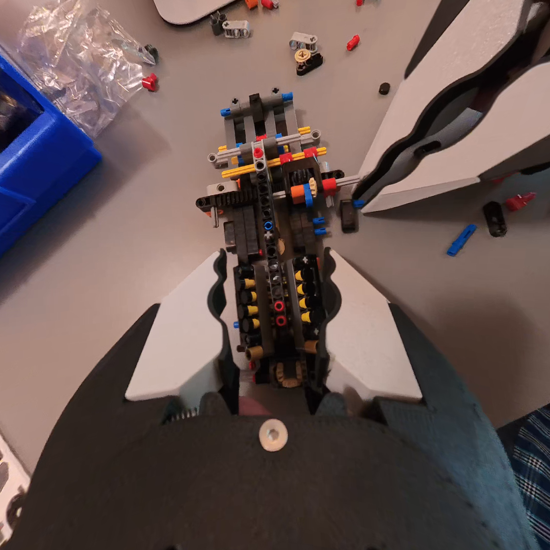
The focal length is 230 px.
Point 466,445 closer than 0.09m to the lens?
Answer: Yep.
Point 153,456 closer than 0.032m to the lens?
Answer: Nope.
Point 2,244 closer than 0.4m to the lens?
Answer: Yep.
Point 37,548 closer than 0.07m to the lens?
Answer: Yep.
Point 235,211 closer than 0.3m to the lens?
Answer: Yep.
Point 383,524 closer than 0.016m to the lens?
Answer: Nope.
